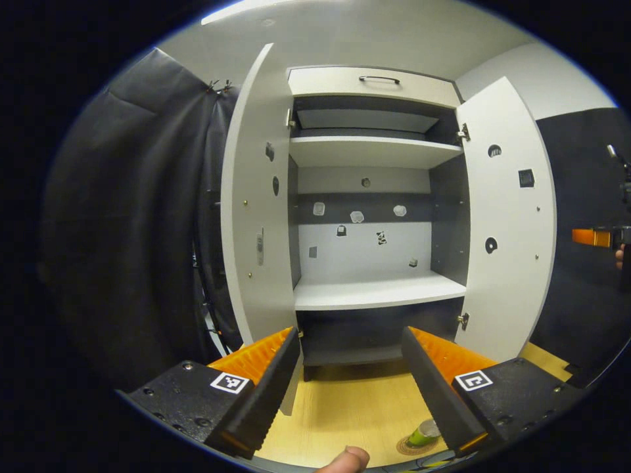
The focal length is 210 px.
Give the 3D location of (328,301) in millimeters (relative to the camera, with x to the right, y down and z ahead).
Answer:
(29, 177, 479)

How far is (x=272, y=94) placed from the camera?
28.2 cm

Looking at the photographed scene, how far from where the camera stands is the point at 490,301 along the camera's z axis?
1.053ft

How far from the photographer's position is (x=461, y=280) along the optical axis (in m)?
0.48

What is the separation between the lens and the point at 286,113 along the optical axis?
15.43 inches

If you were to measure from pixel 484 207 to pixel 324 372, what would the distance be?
70.3 cm

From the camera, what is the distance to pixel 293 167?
1.966 ft

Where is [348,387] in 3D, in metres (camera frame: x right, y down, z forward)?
(0.071, 0.500, 0.456)

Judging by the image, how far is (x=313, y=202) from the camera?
71.0 centimetres

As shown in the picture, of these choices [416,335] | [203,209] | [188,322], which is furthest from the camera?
[203,209]

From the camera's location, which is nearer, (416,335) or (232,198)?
(416,335)

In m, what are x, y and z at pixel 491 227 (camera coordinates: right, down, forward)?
(0.376, -0.024, 0.337)

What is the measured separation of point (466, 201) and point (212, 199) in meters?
0.90

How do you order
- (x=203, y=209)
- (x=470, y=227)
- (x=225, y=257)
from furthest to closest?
(x=203, y=209) → (x=470, y=227) → (x=225, y=257)

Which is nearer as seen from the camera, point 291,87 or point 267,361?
point 267,361

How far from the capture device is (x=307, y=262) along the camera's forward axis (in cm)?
72.9

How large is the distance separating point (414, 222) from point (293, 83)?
66.2cm

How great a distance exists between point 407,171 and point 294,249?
1.683 feet

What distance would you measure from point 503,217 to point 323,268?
1.911 feet

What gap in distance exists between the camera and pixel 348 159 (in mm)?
615

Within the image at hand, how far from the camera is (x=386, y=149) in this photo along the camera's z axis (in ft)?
1.67

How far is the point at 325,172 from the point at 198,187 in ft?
1.69

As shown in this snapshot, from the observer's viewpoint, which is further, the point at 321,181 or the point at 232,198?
the point at 321,181
